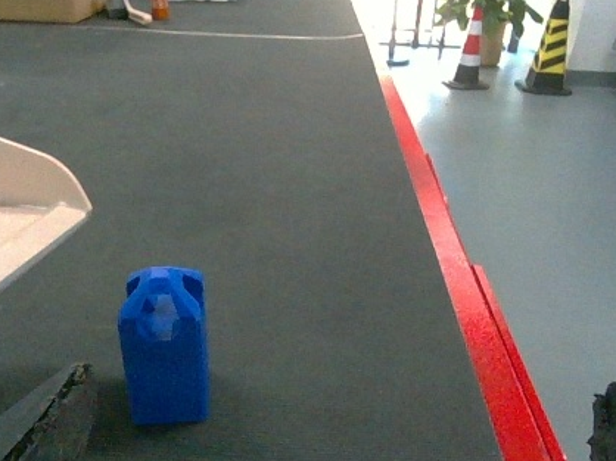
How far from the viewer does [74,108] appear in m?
0.886

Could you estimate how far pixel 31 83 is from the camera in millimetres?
988

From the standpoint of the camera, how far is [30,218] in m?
0.350

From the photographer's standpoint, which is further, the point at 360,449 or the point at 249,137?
the point at 249,137

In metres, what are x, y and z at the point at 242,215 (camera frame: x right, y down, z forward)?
(-0.068, -0.015, 0.610)

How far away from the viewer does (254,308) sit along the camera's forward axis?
46.5 centimetres

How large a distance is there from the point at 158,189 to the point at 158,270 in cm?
34.5

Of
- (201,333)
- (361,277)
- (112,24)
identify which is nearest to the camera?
(201,333)

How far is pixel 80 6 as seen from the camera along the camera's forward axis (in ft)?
4.819

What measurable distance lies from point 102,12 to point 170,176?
1.141 meters

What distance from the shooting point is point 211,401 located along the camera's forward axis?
0.373m

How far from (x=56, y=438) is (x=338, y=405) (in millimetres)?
312

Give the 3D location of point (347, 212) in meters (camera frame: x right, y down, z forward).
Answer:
(0.041, -0.018, 0.626)

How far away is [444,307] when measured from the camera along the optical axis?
0.481 meters

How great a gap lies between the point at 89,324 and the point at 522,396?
0.308 metres

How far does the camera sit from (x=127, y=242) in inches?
21.45

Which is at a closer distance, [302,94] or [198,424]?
[198,424]

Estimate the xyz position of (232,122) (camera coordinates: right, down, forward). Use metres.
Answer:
(-0.112, -0.158, 0.860)

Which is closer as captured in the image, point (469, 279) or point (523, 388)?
point (523, 388)

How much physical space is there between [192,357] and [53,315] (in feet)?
0.552

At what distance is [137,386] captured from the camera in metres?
0.335

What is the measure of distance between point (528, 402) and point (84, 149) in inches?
23.68

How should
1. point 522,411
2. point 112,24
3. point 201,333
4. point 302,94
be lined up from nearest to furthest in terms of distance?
point 201,333, point 522,411, point 302,94, point 112,24
